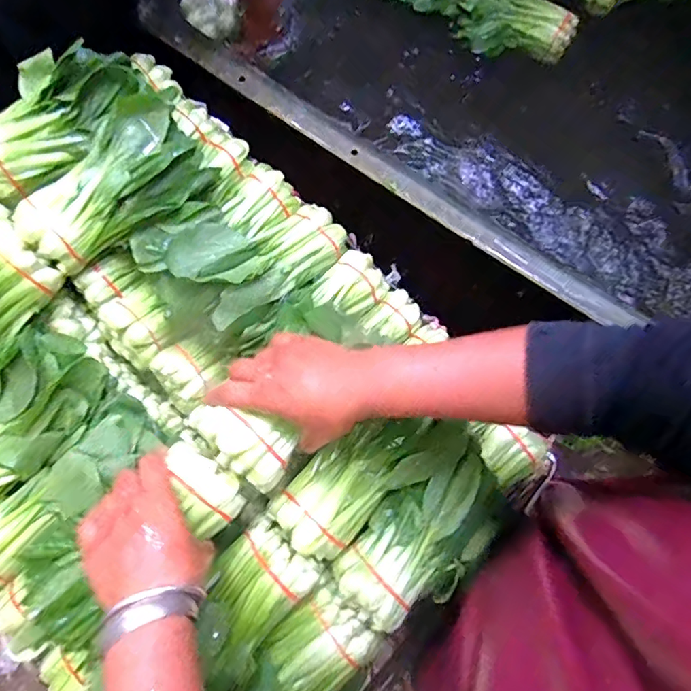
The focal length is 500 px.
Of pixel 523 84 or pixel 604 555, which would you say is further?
pixel 523 84

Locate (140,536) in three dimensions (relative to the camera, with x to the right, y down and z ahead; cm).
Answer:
(-15.9, 14.8, 38.7)

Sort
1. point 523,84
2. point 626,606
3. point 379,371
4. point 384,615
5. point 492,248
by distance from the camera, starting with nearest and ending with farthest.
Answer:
point 626,606
point 379,371
point 384,615
point 492,248
point 523,84

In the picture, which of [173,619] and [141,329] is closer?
[173,619]

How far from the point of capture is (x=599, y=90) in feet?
2.65

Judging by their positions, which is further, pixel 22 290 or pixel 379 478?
pixel 22 290

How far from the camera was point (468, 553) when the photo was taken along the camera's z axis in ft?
1.60

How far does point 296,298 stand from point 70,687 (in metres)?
0.46

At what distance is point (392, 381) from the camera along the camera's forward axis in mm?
395

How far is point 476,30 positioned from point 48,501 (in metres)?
0.90

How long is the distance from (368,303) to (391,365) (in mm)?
229

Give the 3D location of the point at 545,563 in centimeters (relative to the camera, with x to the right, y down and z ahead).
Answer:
(15.8, 17.2, 39.3)

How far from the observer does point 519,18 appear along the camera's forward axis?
32.02 inches

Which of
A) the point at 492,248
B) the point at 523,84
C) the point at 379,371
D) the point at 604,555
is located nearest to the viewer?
the point at 604,555

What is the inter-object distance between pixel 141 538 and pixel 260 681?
0.602 feet

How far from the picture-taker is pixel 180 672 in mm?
311

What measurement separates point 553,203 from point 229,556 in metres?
0.62

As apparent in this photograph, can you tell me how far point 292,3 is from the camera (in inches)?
31.41

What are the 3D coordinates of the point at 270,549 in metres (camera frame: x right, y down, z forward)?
(-0.070, 0.192, 0.467)

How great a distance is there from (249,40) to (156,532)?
741mm

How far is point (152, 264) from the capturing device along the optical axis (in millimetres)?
566

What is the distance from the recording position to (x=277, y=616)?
1.484ft

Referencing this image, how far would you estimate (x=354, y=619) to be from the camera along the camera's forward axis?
46.3cm
